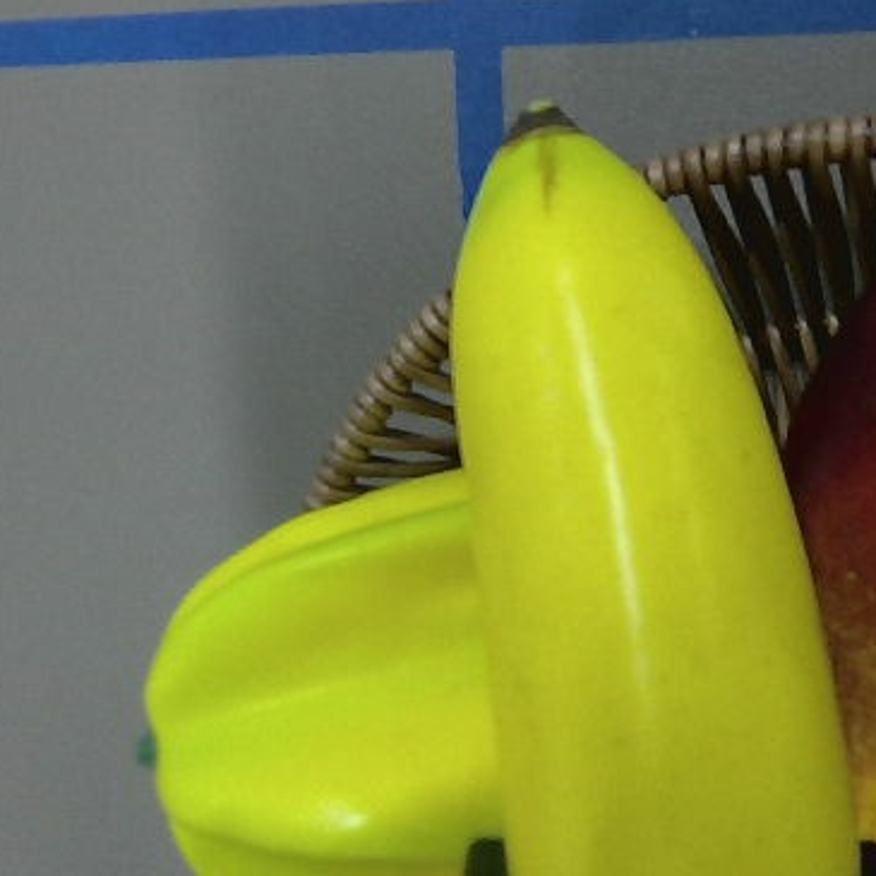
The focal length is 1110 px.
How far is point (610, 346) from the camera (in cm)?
11.3
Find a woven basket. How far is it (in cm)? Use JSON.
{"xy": [800, 210], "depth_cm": 18.7}
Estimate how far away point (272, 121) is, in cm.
23.7
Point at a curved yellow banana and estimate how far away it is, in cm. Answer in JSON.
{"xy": [666, 721], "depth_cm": 10.1}
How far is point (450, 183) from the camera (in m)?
0.23
